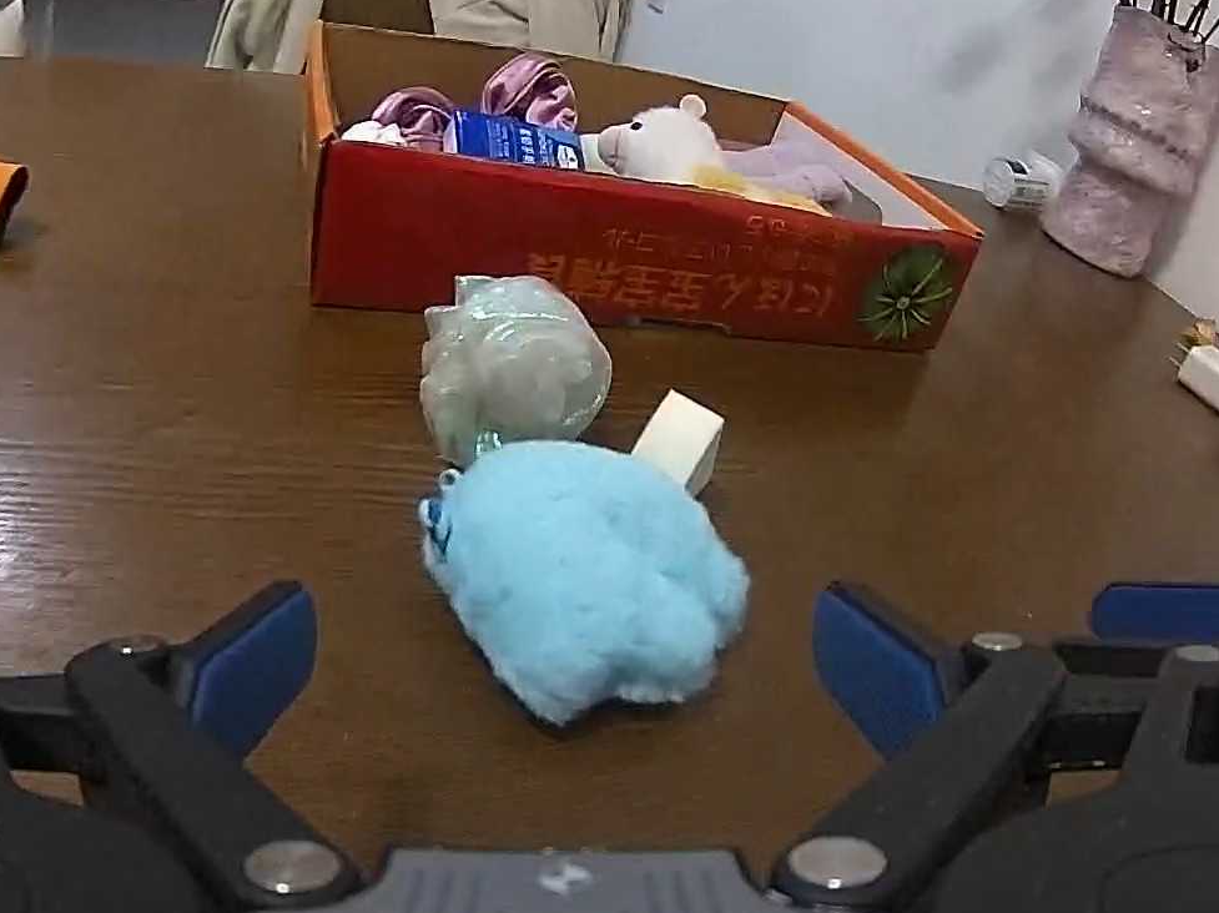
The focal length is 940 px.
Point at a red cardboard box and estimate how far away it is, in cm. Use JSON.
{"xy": [636, 271], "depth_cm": 39.6}
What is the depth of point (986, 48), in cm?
102.6
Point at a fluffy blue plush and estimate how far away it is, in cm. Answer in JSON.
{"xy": [593, 576], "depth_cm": 22.1}
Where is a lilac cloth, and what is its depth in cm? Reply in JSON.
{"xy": [792, 165], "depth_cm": 53.3}
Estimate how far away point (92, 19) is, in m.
3.393
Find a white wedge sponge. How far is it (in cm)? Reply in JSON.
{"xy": [683, 439], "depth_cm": 29.4}
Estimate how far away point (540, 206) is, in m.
0.366
